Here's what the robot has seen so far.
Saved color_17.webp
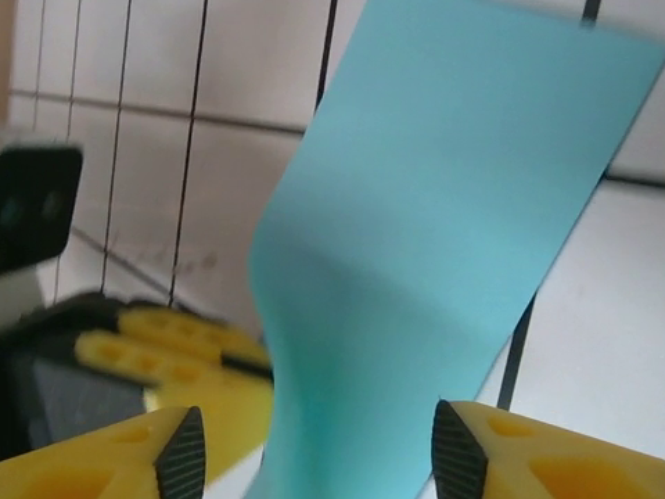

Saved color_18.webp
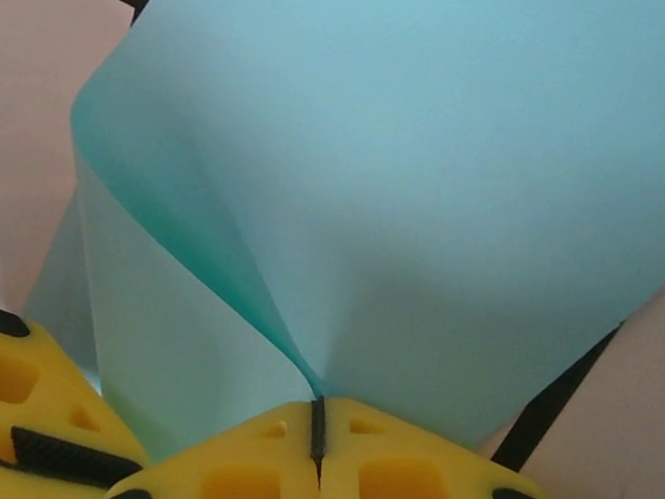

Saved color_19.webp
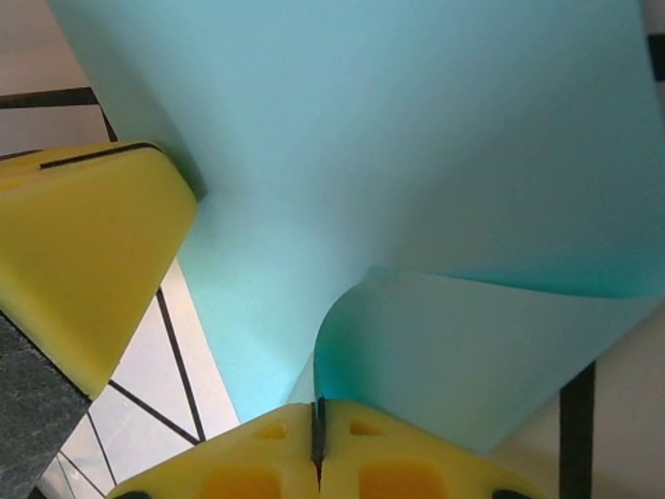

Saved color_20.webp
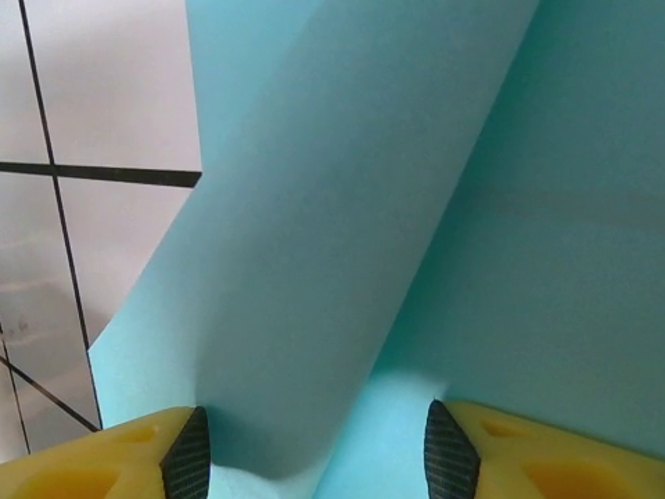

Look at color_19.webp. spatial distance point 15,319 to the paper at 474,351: 65mm
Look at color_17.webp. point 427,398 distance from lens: 180mm
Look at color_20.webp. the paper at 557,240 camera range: 75mm
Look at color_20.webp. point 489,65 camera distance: 70mm
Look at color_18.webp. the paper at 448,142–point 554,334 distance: 31mm
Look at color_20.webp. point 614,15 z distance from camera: 63mm
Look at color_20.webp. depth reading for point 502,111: 75mm
